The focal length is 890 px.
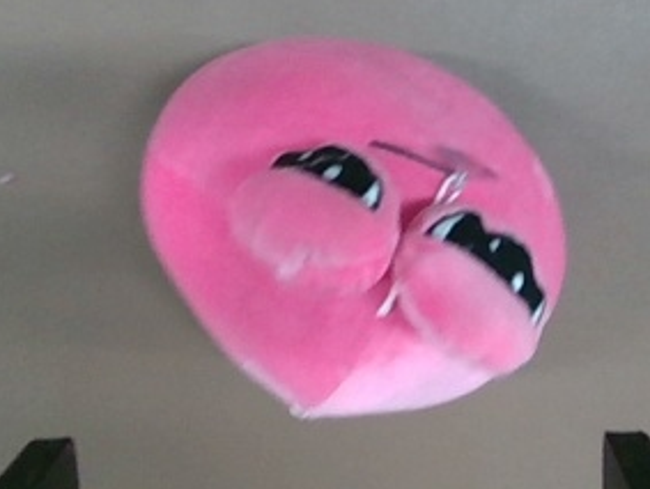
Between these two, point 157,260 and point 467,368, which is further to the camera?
point 157,260

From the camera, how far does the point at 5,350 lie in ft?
1.62

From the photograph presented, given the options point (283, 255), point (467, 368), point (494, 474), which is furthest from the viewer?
point (494, 474)

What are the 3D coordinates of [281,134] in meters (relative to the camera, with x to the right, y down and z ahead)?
(-0.016, -0.041, 0.326)

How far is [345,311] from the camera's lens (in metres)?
0.31

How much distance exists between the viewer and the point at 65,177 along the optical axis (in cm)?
46.6

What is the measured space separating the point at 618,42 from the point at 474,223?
0.18 m

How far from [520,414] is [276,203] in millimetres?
252

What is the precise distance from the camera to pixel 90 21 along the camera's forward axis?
44.4cm

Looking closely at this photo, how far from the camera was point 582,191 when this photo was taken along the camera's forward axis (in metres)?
0.45

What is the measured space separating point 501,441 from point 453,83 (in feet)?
0.69

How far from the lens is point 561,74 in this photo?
1.413ft

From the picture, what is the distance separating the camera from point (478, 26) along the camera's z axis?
16.85 inches

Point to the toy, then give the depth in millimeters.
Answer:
(352, 228), 281 millimeters

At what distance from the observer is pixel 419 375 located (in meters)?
0.32

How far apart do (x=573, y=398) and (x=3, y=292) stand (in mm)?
304

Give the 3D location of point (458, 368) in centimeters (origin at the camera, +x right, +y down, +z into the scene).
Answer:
(4.7, 4.3, 31.7)
